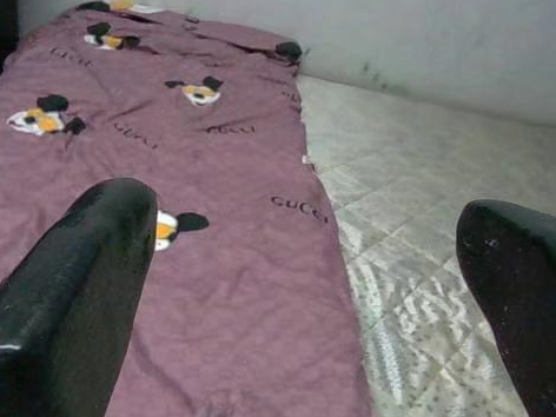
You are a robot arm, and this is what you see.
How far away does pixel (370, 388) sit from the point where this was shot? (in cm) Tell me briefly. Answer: From the lens, pixel (370, 388) is about 55.7 cm away.
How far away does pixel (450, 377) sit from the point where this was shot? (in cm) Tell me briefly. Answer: From the lens, pixel (450, 377) is about 59.7 cm away.
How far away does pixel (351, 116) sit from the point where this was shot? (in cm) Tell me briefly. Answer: From the lens, pixel (351, 116) is about 122.1 cm away.
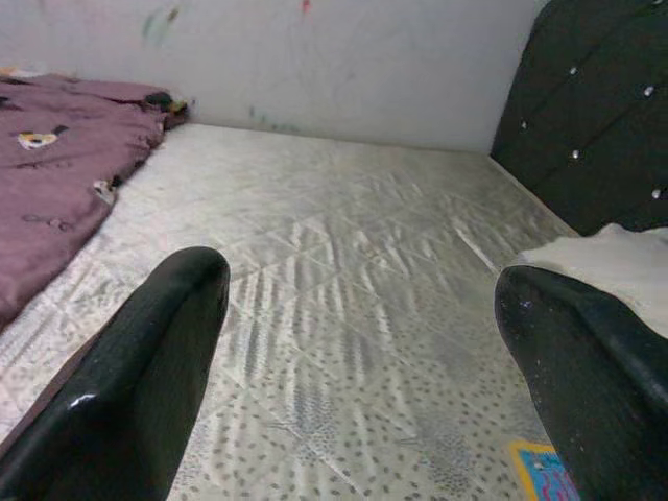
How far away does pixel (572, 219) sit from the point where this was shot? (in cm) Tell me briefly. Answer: From the lens, pixel (572, 219) is about 108.8 cm away.
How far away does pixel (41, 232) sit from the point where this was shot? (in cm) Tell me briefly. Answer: From the lens, pixel (41, 232) is about 72.5 cm away.
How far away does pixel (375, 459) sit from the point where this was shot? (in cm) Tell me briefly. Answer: From the lens, pixel (375, 459) is about 48.3 cm away.
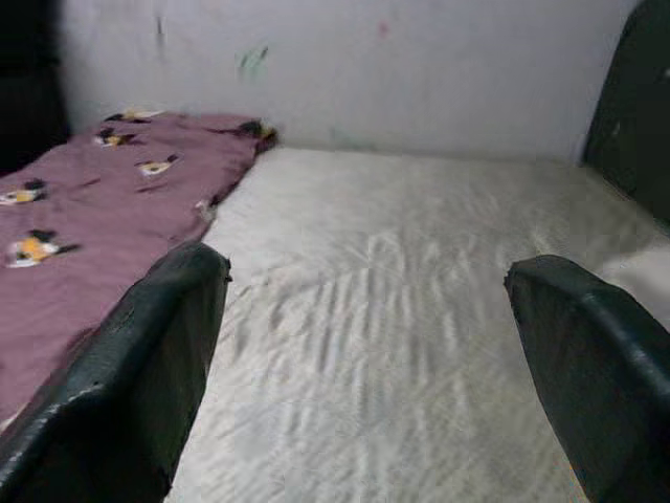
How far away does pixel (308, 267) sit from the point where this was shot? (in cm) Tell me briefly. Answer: From the lens, pixel (308, 267) is about 86.6 cm away.
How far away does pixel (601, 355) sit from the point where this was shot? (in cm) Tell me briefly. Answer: From the lens, pixel (601, 355) is about 6.9 cm away.
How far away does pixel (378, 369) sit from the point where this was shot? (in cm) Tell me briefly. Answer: From the lens, pixel (378, 369) is about 63.6 cm away.
